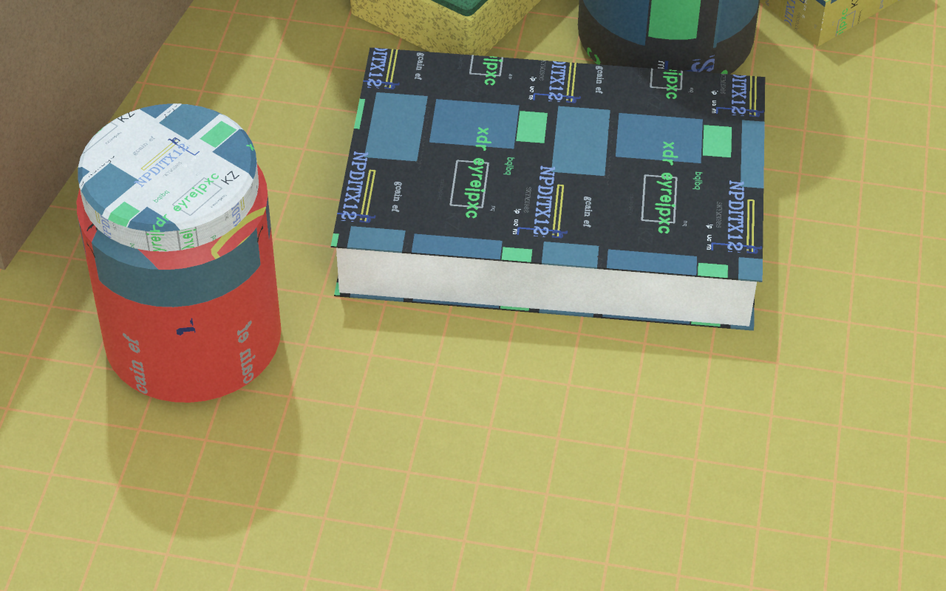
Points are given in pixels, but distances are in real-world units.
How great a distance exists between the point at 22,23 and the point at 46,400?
15.6 centimetres

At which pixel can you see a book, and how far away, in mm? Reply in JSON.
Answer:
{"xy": [555, 189], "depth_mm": 884}

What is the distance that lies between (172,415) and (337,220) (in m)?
0.108

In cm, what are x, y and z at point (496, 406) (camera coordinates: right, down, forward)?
(1.0, 4.6, 84.8)

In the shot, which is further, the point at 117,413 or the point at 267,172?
the point at 267,172

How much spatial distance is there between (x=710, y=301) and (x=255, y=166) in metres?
0.206

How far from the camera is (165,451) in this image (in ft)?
2.731

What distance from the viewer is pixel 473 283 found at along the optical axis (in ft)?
2.864

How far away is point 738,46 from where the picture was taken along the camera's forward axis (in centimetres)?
95.9

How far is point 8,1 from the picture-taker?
83.1 centimetres

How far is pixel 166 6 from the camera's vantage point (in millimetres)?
981

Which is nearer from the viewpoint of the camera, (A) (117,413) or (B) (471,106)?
(A) (117,413)

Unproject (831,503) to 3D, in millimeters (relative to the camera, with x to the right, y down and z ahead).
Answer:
(143, 83, 818)

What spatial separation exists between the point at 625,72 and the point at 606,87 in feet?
0.045

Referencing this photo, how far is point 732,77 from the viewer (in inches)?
36.60

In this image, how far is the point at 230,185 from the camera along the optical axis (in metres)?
0.780

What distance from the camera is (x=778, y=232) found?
0.913 m

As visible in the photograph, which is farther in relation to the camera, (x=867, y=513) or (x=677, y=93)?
(x=677, y=93)
